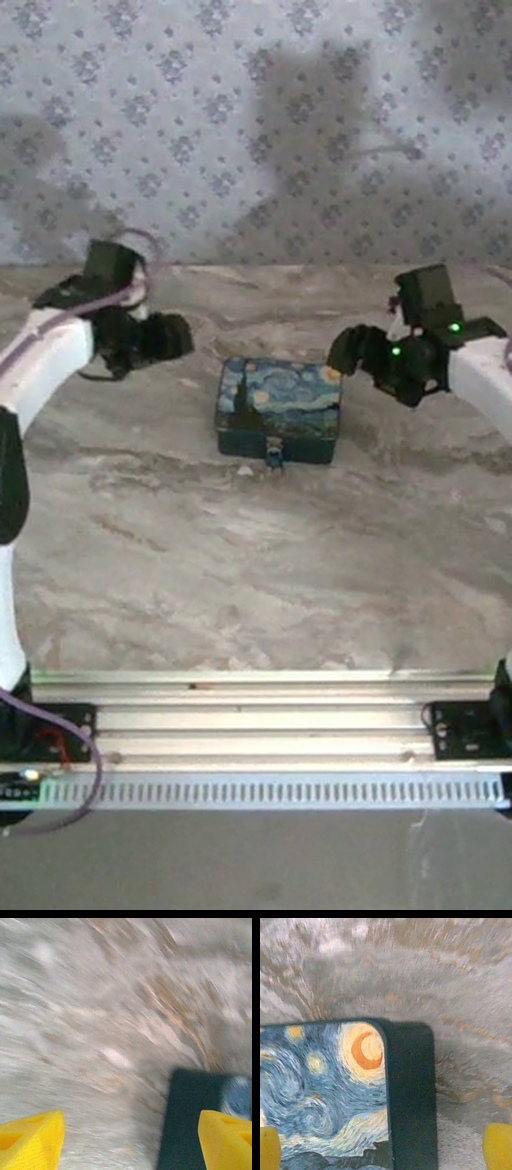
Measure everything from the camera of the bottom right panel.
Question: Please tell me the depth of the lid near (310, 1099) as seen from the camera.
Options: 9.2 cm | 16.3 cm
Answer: 16.3 cm

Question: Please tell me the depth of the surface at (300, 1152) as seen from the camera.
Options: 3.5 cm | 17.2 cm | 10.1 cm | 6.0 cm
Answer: 17.2 cm

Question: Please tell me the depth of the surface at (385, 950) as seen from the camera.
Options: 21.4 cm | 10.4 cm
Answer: 21.4 cm

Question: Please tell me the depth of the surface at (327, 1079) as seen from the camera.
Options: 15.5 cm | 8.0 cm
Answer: 15.5 cm

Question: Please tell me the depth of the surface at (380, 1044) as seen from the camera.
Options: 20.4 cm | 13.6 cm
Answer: 13.6 cm

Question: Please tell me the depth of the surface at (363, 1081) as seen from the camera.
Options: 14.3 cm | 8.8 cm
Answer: 14.3 cm

